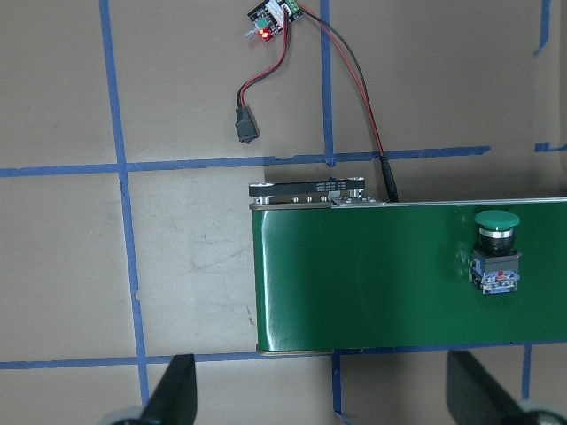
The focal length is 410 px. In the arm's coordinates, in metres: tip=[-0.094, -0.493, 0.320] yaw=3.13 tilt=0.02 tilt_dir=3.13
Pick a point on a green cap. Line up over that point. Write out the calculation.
Green cap: pixel (497, 220)
Where the gripper would land: (295, 242)
Error right in the picture ≈ 0.193 m
Error up in the picture ≈ 0.020 m
Picture right, in the arm's axes = (cos(yaw), sin(yaw)) = (cos(3.13), sin(3.13)) = (-1.000, 0.012)
Picture up, in the arm's axes = (-sin(yaw), cos(yaw)) = (-0.012, -1.000)
Move = error right × picture right + error up × picture up = 0.193 × (-1.000, 0.012) + 0.020 × (-0.012, -1.000) = (-0.193, -0.018) m
Target = tip + move = (-0.094, -0.493) + (-0.193, -0.018) = (-0.287, -0.511) m
Distance to move = √((-0.193)² + (-0.018)²) = 0.194 m
Lined up before moving (within 0.02 m)? 0.194 ≥ 0.02, so no
